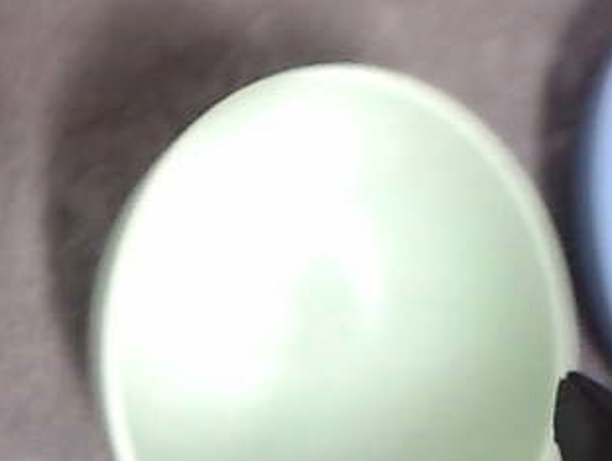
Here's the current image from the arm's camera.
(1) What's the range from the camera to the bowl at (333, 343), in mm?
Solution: Depth: 274 mm.
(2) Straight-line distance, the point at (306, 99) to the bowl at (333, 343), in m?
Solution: That's roughly 0.079 m.
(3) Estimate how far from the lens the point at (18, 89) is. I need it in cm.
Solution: Roughly 23.7 cm from the viewpoint.
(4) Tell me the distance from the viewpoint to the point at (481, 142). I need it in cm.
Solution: The camera is 25.1 cm from the point at (481, 142).
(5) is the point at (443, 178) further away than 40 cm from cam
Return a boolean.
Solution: False
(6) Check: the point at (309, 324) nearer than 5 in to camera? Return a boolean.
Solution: False
